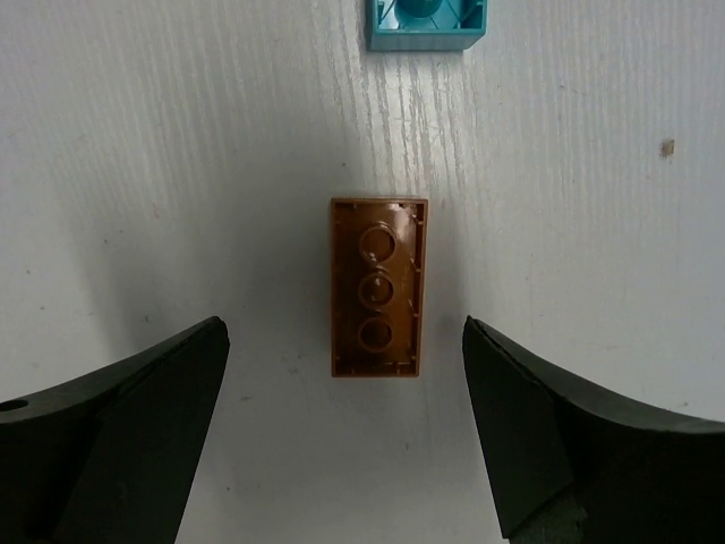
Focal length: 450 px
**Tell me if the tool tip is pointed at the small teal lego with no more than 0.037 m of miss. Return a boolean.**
false

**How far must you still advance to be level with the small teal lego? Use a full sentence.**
Moving straight along its axis, the tool tip reaches the level of the small teal lego after 0.057 m.

